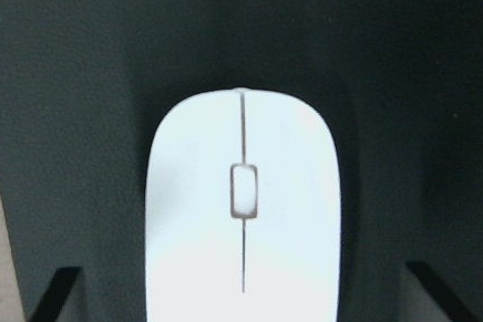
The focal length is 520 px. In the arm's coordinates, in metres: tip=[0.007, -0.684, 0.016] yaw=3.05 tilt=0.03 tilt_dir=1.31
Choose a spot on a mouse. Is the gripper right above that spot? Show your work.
Mouse: at (244, 206)
Going straight down, the gripper lands at: (238, 275)
Gap right in the picture ≈ 0.002 m
Gap up in the picture ≈ 0.024 m
Picture right, in the arm's axes = (cos(yaw), sin(yaw)) = (cos(3.05), sin(3.05)) = (-0.996, 0.091)
Picture up, in the arm's axes = (-sin(yaw), cos(yaw)) = (-0.091, -0.996)
Move = gap right × picture right + gap up × picture up = 0.002 × (-0.996, 0.091) + 0.024 × (-0.091, -0.996) = (-0.004, -0.024) m
New position = tip + move = (0.007, -0.684) + (-0.004, -0.024) = (0.003, -0.708) m
Distance to move = √((-0.004)² + (-0.024)²) = 0.024 m
Lined up (within 0.02 m)? 0.024 ≥ 0.02, so no
